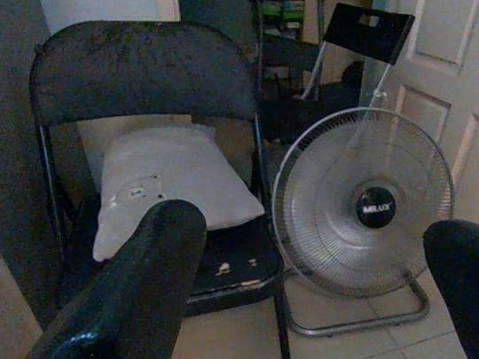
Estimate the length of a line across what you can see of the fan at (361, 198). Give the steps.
Actual size ≈ 54.0 cm
Endpoints: (347, 110), (383, 323)
Apparent size = √((383 − 347)² + (323 − 110)²) = 216 px
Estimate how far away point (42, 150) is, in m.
0.656
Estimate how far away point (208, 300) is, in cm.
57.4
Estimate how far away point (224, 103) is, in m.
0.726
